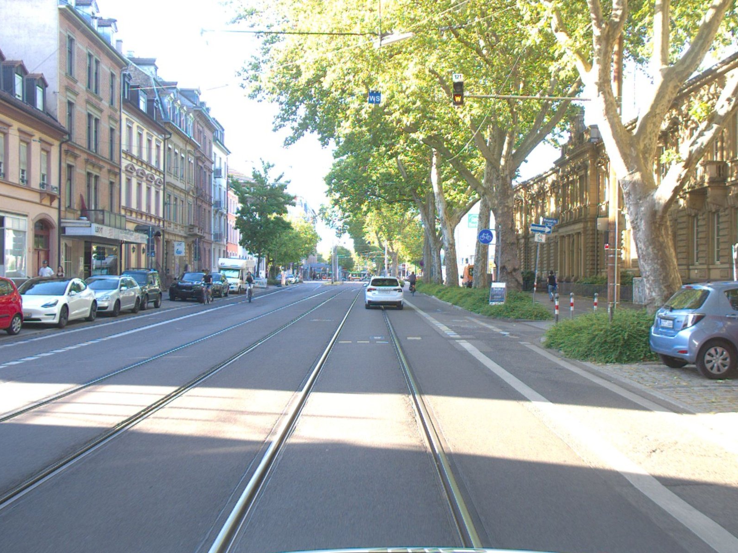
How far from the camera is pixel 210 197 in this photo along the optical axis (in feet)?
261

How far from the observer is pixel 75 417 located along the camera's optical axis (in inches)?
312

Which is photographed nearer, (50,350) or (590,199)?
(50,350)

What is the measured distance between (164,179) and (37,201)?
80.2 feet

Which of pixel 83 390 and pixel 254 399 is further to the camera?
pixel 83 390

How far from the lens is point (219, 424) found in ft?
24.8

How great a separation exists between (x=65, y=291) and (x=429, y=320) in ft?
37.9

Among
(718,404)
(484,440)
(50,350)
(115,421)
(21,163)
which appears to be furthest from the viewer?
(21,163)

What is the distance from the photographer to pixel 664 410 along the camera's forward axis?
354 inches

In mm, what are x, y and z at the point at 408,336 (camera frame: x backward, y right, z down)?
(-18181, 974, 1405)

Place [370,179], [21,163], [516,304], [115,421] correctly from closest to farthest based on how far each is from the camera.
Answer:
[115,421] < [516,304] < [21,163] < [370,179]

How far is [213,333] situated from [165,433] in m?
12.2

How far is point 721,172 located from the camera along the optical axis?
32662mm

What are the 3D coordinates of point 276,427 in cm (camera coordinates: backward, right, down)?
(-750, -92, 145)

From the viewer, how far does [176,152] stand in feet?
212

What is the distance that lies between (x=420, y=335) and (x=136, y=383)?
936 centimetres

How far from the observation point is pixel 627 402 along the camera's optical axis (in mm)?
9473

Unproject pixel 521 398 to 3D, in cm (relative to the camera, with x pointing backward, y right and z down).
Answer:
(-943, 194, 148)

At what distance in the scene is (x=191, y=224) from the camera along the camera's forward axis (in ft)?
229

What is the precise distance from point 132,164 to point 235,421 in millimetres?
47427

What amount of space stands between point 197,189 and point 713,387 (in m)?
65.9

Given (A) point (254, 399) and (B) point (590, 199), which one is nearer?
(A) point (254, 399)

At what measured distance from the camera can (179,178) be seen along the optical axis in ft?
214
